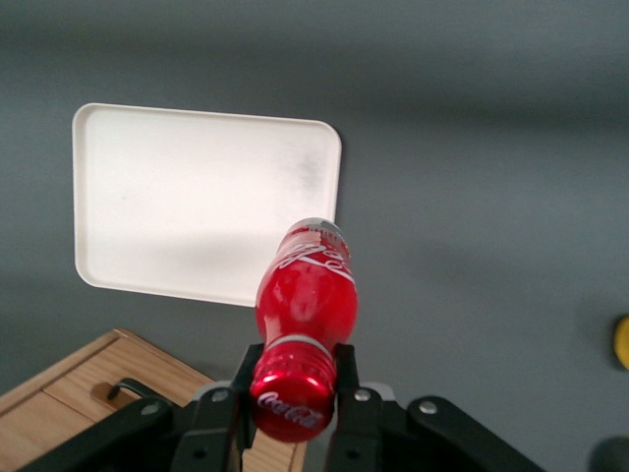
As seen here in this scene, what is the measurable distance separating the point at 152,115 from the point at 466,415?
55.5 cm

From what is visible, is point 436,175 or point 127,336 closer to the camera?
point 436,175

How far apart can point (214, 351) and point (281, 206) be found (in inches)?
9.62

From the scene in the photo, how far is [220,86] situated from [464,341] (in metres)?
0.493

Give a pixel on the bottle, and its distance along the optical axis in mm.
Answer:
[303, 322], 151 mm

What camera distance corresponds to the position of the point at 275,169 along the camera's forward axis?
1.723 feet

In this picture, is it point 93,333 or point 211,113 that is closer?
point 211,113

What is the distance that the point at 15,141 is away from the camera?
0.553 metres

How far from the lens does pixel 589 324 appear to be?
0.517 m

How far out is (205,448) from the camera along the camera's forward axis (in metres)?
0.080

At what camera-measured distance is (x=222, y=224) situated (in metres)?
0.543

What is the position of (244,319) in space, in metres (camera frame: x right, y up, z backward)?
(-0.110, -0.122, -0.560)

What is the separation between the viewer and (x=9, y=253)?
579 mm

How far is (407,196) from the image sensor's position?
0.515 metres

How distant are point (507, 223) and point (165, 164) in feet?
1.580

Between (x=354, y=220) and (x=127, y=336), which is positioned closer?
(x=354, y=220)

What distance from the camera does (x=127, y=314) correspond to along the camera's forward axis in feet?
1.890

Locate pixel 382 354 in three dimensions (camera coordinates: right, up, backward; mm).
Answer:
(93, -171, -549)
